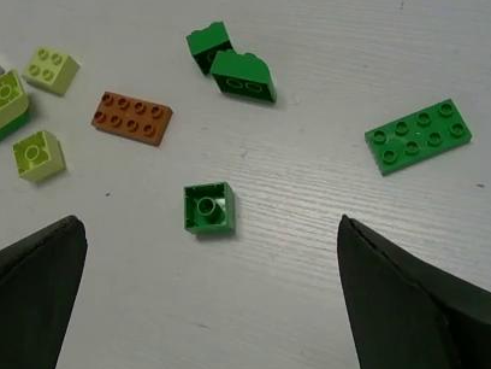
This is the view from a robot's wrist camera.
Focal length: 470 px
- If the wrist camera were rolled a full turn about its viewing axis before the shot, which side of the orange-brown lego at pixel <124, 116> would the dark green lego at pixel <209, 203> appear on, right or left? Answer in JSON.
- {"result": "right"}
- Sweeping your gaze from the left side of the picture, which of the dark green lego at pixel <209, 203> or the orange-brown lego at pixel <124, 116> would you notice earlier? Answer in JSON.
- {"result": "the orange-brown lego"}
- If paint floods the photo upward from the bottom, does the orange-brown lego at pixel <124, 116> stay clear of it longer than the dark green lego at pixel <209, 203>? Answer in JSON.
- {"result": "yes"}
